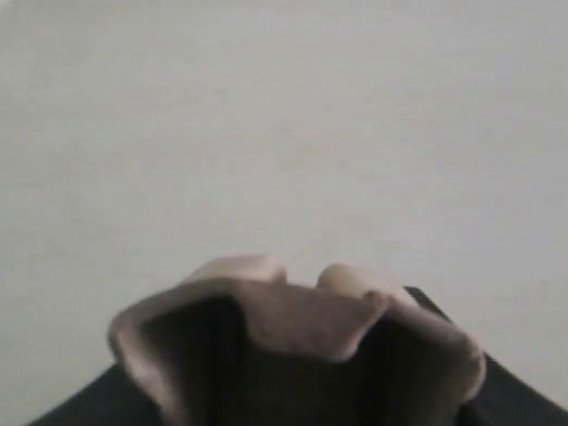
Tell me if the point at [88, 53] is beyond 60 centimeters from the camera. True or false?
false
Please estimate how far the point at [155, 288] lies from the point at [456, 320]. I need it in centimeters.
Somewhere around 24.1 centimeters.
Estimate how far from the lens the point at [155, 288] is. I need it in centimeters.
The point at [155, 288] sits about 31.6 centimeters away.
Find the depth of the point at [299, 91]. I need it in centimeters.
Maybe 31.5 centimeters.
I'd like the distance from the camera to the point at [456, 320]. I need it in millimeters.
I'd say 100 millimeters.
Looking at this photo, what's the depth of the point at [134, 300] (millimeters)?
It's 315 millimeters away.
